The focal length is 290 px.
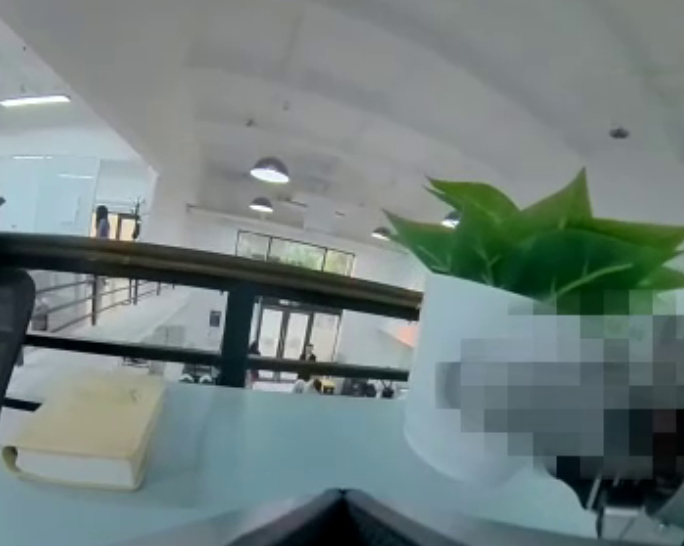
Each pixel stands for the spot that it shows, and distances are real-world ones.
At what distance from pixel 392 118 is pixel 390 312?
14.344ft

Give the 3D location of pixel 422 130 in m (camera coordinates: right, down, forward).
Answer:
(1.208, -2.227, 4.447)

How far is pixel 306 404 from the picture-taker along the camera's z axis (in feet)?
1.772

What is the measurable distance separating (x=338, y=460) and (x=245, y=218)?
6.880 meters

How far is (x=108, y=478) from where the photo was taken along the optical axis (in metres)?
0.204

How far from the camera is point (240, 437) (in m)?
0.370

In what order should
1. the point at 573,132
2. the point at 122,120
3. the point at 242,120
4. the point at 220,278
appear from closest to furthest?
the point at 220,278
the point at 122,120
the point at 573,132
the point at 242,120

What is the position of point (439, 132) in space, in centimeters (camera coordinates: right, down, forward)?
(146.0, -218.7, 437.6)

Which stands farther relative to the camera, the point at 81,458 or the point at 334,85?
the point at 334,85

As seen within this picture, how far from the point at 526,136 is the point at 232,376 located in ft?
15.859

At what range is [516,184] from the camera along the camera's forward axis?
16.370ft

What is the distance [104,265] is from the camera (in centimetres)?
51.7

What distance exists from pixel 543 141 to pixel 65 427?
520.7cm

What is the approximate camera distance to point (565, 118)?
10.482 ft

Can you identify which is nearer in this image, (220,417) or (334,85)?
(220,417)

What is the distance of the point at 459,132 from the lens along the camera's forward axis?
4.248 metres

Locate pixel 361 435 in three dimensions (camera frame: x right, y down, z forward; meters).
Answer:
(0.035, 0.278, 0.454)

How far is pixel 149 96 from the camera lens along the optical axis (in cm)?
299.8

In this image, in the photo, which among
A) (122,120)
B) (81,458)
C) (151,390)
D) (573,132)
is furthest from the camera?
(573,132)

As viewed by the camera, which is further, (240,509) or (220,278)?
(220,278)

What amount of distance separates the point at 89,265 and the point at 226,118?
16.830 ft

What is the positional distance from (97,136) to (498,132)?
5.896m

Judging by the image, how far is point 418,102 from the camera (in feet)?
12.769
